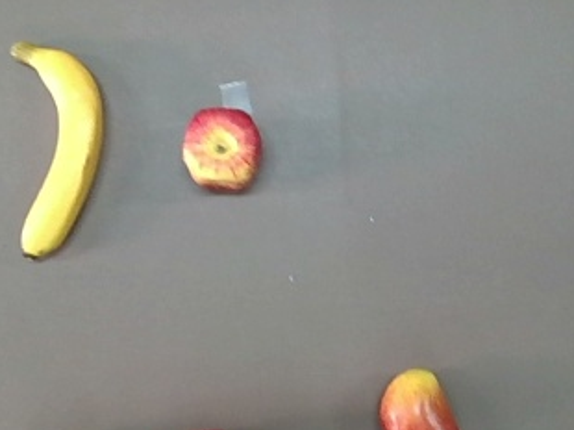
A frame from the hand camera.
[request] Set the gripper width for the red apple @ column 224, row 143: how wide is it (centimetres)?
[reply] 6.4 cm
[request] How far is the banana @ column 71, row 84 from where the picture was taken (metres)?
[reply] 0.620 m
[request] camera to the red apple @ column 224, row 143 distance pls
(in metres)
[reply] 0.591 m
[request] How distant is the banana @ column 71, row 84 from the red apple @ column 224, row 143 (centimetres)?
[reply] 14.9 cm
